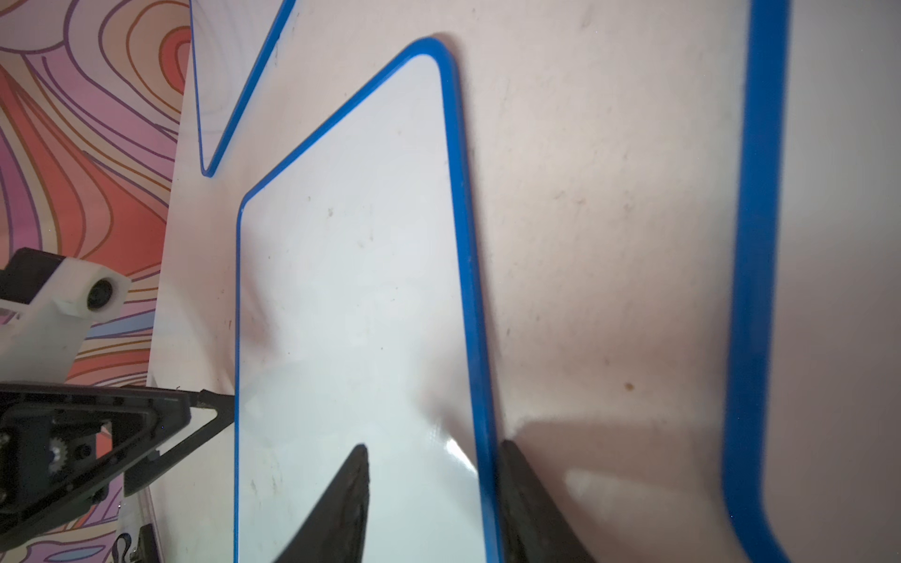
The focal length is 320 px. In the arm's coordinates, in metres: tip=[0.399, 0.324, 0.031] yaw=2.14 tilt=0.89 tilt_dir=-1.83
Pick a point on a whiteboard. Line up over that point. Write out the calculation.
Whiteboard: pixel (361, 360)
Spot straight below the gripper: (471, 445)
Error right in the image ≈ -0.060 m
Error up in the image ≈ 0.023 m
Image right, in the arm's axes = (cos(yaw), sin(yaw)) = (cos(2.14), sin(2.14)) = (-0.539, 0.842)
Image up, in the arm's axes = (-sin(yaw), cos(yaw)) = (-0.842, -0.539)
Move = error right * image right + error up * image up = -0.060 * (-0.539, 0.842) + 0.023 * (-0.842, -0.539) = (0.013, -0.063) m
New position = tip + move = (0.399, 0.324) + (0.013, -0.063) = (0.412, 0.261) m
Length of the move = sqrt(0.013^2 + (-0.063)^2) = 0.064 m
Lined up before moving (within 0.02 m)? 0.064 >= 0.02, so no
